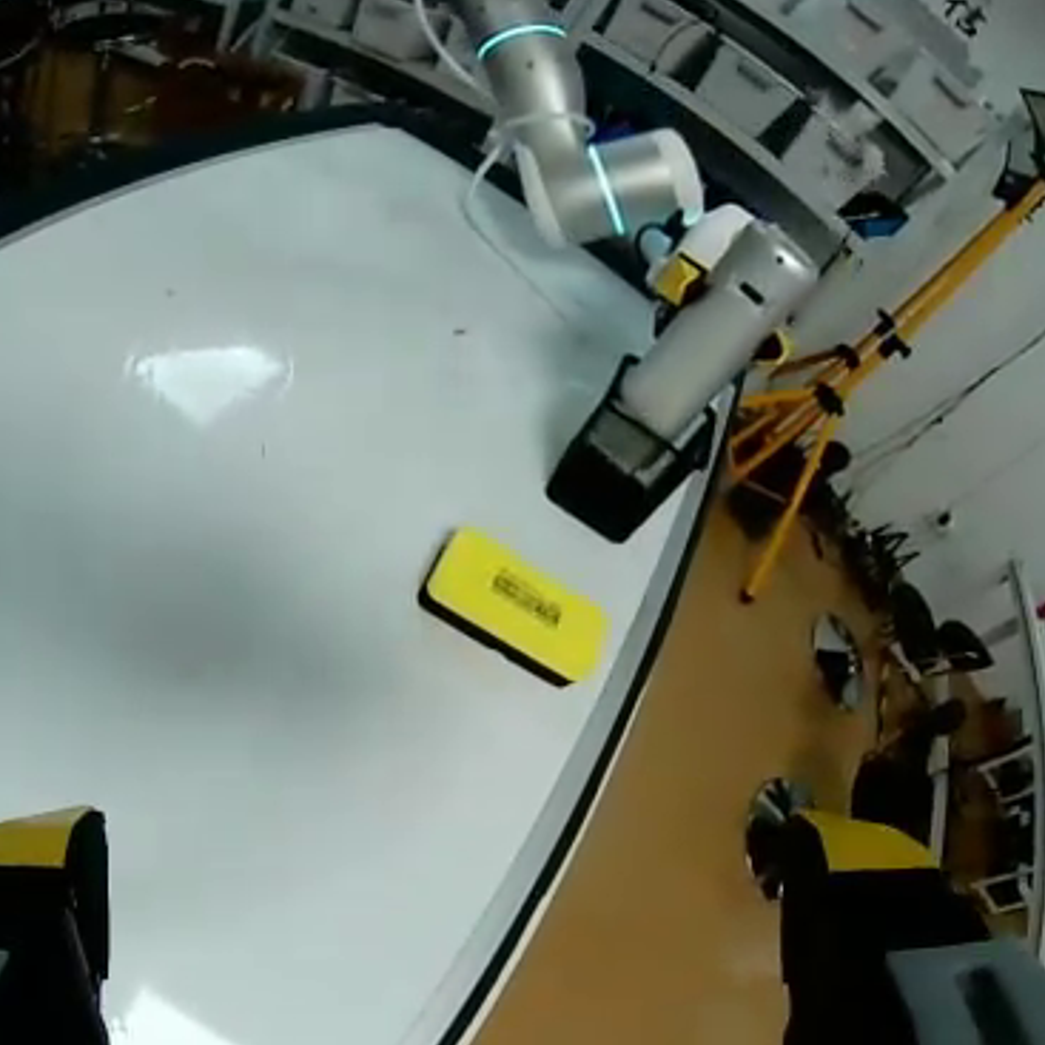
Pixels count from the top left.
- Length of the yellow eraser at (482, 590)? Answer in a sentence.
- The length of the yellow eraser at (482, 590) is about 11.0 centimeters.
- i need the depth for the yellow eraser at (482, 590)
Answer in a sentence.
- The yellow eraser at (482, 590) lies at roughly 33.4 centimeters from the camera.
